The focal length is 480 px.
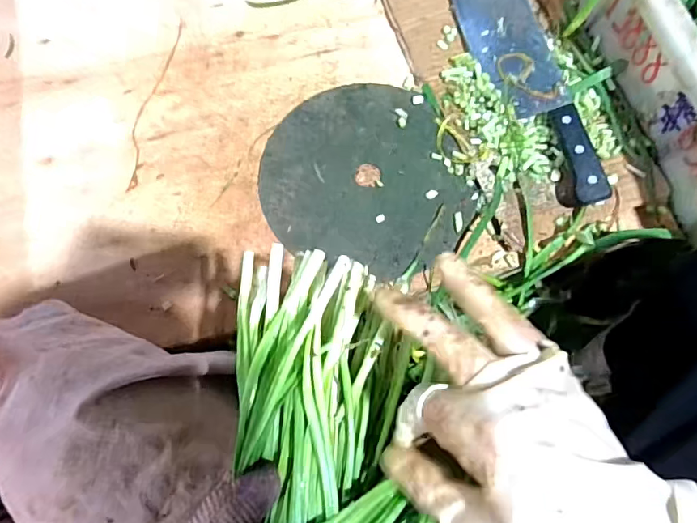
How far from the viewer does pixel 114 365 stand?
0.333 metres

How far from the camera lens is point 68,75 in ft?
1.635

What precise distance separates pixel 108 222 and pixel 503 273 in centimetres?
38.0

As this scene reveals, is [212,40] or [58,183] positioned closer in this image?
[58,183]

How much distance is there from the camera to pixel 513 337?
0.775ft

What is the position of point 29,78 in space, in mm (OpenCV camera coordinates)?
(-335, -193, 493)

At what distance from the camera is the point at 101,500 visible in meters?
0.294

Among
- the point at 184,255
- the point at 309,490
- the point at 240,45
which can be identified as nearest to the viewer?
the point at 309,490

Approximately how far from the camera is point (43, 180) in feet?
1.531

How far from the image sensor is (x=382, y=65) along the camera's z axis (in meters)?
0.510

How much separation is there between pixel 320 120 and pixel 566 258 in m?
0.270

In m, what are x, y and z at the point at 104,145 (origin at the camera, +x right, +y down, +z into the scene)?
(-0.246, -0.118, 0.477)

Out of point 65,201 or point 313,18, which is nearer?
point 65,201

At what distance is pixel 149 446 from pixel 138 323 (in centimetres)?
14.1

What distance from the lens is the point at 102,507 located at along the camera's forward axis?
11.54 inches

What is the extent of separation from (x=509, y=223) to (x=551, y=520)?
30.7 centimetres

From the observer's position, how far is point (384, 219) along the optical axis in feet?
1.520

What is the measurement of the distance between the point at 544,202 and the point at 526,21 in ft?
0.624

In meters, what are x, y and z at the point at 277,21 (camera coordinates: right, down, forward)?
(-0.079, -0.265, 0.523)

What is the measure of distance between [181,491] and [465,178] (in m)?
0.359

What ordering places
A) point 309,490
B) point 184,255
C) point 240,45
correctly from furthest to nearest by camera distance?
point 240,45
point 184,255
point 309,490

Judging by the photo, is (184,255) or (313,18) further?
(313,18)

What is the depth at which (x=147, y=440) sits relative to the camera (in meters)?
0.318
